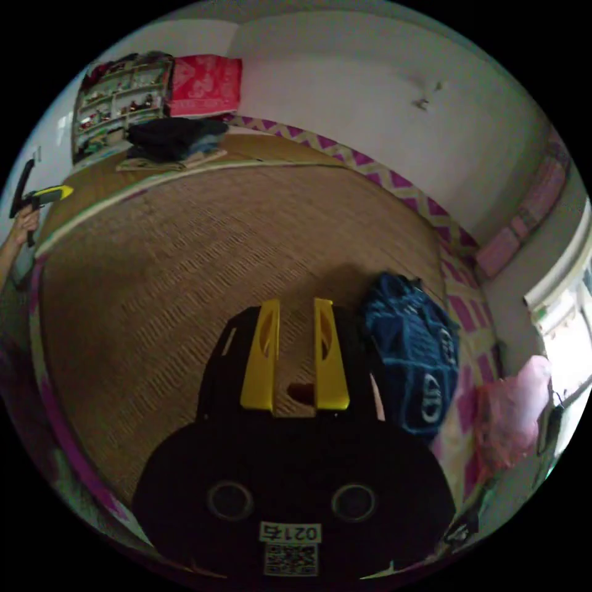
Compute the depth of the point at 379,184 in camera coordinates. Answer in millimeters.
1519mm
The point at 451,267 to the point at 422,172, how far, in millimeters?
1137mm
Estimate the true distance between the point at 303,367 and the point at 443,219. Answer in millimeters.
2095mm
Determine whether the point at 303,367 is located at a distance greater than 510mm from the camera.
no
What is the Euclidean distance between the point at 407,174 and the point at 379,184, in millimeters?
329mm
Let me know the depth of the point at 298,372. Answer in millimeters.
239mm
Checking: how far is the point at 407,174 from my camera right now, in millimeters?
1302mm
